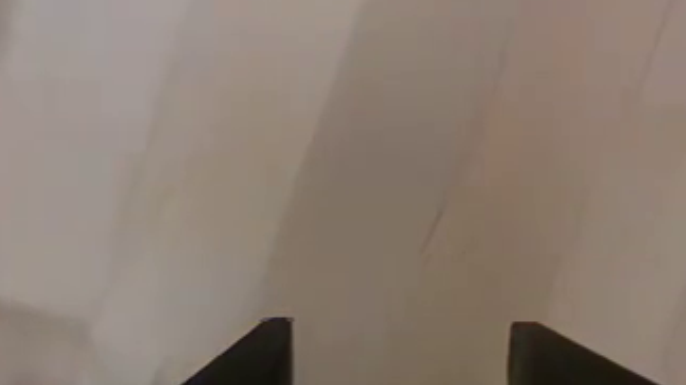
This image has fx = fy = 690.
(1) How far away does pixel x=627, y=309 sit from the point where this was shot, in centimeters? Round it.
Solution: Pixel x=627, y=309 is at a depth of 24 cm.
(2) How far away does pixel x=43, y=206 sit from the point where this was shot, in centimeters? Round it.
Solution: Pixel x=43, y=206 is at a depth of 21 cm.
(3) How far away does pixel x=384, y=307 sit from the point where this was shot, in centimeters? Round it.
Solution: Pixel x=384, y=307 is at a depth of 23 cm.
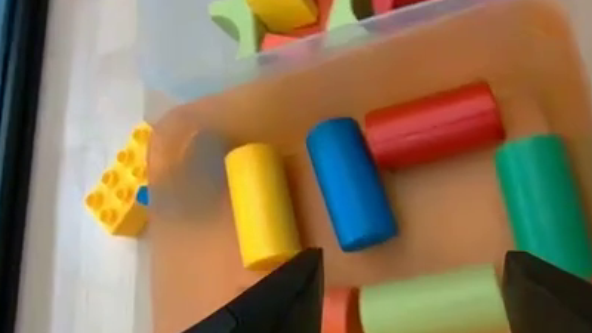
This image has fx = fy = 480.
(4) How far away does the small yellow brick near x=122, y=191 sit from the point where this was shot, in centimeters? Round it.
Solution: The small yellow brick near x=122, y=191 is at a depth of 30 cm.
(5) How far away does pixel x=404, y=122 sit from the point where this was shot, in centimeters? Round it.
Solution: Pixel x=404, y=122 is at a depth of 22 cm.
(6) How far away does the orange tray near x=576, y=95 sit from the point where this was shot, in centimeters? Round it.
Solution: The orange tray near x=576, y=95 is at a depth of 18 cm.
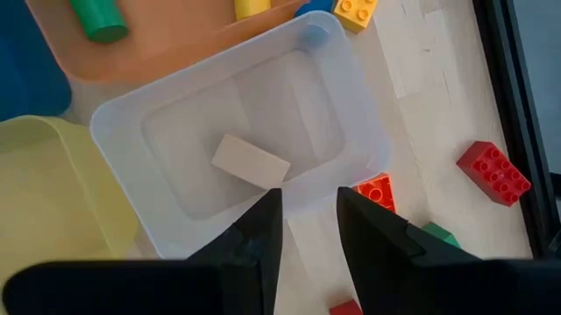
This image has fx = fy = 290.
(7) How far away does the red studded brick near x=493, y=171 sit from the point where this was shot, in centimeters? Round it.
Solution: The red studded brick near x=493, y=171 is at a depth of 28 cm.
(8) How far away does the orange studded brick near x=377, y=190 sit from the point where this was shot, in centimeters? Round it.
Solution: The orange studded brick near x=377, y=190 is at a depth of 26 cm.
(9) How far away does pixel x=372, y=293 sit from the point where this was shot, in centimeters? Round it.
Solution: Pixel x=372, y=293 is at a depth of 8 cm.
